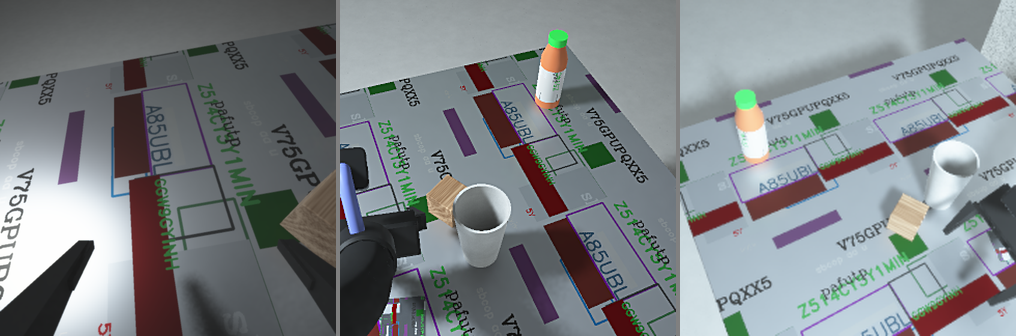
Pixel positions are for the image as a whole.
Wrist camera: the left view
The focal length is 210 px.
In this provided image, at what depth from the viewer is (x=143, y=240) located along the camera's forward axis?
0.598ft

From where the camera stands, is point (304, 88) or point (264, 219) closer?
point (264, 219)

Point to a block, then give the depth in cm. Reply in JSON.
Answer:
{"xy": [317, 220], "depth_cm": 13.9}

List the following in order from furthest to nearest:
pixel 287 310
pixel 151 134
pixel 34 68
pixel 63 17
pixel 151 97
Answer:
pixel 63 17 > pixel 34 68 > pixel 151 97 > pixel 151 134 > pixel 287 310

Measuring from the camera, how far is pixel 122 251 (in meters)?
0.18

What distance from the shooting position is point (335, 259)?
0.485 ft

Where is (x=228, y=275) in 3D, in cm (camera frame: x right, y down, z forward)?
(4.7, 8.4, 16.2)

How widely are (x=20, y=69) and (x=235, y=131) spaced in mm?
1919

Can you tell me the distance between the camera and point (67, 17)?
2.00m

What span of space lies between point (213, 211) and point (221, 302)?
70 mm

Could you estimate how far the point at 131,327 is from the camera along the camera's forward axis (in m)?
0.15

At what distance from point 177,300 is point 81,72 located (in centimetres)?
34.0

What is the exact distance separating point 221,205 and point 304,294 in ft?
0.28

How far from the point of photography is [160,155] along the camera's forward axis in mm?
229

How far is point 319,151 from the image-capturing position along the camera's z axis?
213mm

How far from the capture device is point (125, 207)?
20.0 cm

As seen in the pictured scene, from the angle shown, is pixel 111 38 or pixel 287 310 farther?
pixel 111 38

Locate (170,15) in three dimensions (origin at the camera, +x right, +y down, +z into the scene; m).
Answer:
(0.018, -1.331, 1.810)
